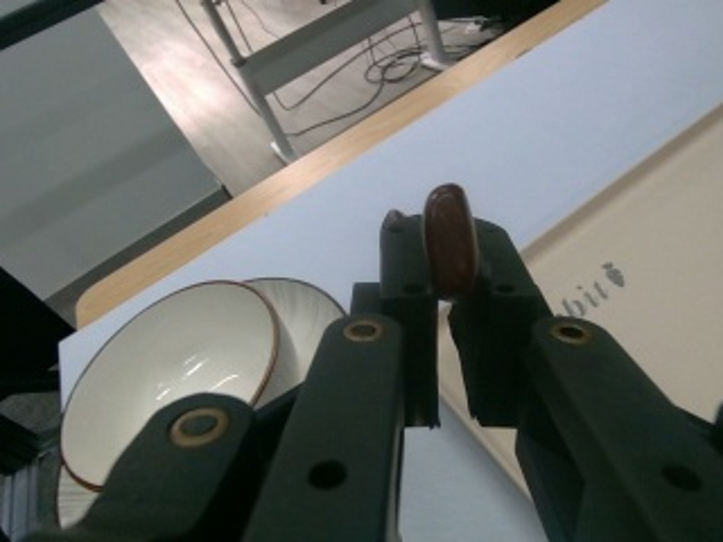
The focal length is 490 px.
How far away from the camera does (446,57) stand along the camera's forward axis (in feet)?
7.007

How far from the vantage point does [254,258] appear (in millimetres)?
418

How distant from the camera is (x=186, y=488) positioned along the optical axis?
0.054 m

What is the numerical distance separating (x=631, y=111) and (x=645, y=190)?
0.347ft

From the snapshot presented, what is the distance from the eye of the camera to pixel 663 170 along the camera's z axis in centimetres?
31.5

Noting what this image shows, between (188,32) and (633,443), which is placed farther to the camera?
(188,32)

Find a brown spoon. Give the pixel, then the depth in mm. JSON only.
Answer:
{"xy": [448, 240], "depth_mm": 93}

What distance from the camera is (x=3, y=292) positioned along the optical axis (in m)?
1.207

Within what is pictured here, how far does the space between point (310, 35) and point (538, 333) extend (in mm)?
2073

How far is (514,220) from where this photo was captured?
34.1 cm

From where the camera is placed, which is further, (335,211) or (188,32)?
(188,32)

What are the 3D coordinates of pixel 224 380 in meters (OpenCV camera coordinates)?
(-0.076, 0.062, 0.285)

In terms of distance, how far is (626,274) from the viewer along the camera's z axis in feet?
0.888

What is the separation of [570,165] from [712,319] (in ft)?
0.542

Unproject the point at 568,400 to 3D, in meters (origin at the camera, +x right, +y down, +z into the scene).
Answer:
(0.027, 0.017, 0.062)

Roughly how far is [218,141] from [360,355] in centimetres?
257.1

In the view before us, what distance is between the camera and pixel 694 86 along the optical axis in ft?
1.210

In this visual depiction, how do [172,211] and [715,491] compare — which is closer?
[715,491]
